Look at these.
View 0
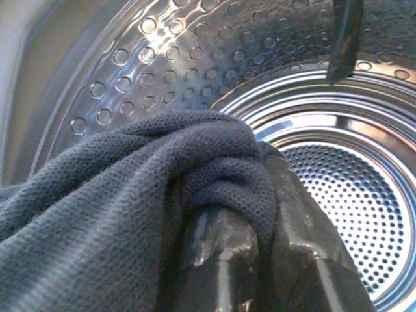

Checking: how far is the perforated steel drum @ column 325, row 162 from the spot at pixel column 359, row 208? about 110 millimetres
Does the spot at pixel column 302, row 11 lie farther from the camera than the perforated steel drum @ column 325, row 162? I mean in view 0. no
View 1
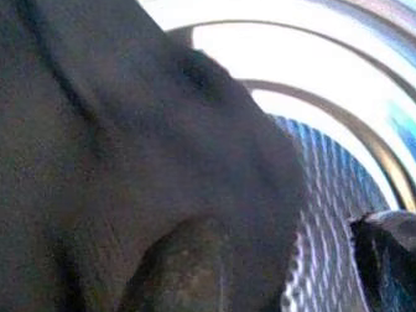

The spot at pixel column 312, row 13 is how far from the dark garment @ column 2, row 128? about 414 millimetres
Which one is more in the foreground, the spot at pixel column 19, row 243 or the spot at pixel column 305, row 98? the spot at pixel column 19, row 243
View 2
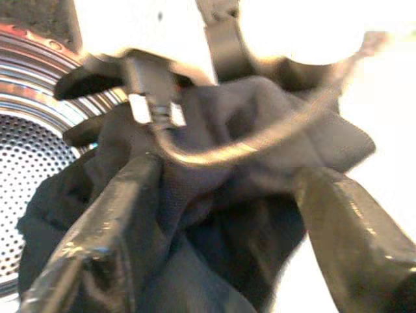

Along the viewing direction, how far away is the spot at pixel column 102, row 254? about 53 millimetres
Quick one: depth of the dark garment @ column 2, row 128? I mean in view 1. about 84 millimetres
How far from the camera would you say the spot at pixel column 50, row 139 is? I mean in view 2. about 535 millimetres
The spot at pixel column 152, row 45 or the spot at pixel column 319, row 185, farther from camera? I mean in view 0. the spot at pixel column 319, row 185
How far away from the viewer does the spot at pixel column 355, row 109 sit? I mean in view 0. about 508 millimetres
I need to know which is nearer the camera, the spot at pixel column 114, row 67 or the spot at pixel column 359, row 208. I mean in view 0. the spot at pixel column 114, row 67
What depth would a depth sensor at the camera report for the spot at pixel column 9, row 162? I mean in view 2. about 501 millimetres
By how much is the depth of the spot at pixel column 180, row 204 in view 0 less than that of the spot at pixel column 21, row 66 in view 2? 436 millimetres
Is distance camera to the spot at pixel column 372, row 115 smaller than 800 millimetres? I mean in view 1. yes
